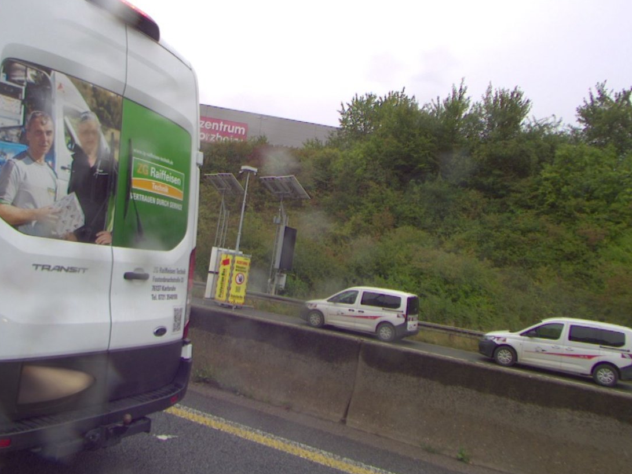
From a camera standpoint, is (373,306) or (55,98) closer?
(55,98)

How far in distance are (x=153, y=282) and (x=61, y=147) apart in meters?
0.94

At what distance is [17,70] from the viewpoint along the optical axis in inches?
95.3

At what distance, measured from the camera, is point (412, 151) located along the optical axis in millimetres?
37194

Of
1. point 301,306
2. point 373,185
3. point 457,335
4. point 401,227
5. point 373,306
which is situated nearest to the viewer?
point 373,306

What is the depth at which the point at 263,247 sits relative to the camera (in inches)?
1255

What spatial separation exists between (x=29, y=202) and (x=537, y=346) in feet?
61.9

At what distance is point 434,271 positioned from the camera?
28.2 meters

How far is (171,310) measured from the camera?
3419 mm

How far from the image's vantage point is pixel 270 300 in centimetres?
2615

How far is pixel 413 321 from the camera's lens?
21.1 metres

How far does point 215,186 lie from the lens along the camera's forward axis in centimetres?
381

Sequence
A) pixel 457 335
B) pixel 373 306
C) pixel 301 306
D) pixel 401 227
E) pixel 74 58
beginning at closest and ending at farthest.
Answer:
1. pixel 74 58
2. pixel 373 306
3. pixel 457 335
4. pixel 301 306
5. pixel 401 227

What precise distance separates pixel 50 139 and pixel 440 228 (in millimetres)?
31834

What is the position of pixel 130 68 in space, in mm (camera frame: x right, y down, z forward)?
(-1013, -889, 3034)

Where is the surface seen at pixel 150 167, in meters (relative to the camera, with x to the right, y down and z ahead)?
(-0.96, -0.39, 3.24)

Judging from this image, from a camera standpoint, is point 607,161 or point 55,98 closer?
point 55,98

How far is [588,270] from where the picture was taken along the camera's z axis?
93.2 feet

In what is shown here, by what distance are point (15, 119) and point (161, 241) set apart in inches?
45.6

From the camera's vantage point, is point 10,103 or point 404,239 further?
point 404,239

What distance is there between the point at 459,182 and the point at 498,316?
13.3 m

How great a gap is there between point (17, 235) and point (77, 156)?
50 centimetres

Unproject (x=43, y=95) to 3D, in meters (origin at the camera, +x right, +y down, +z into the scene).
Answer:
(-1.25, -0.63, 2.50)
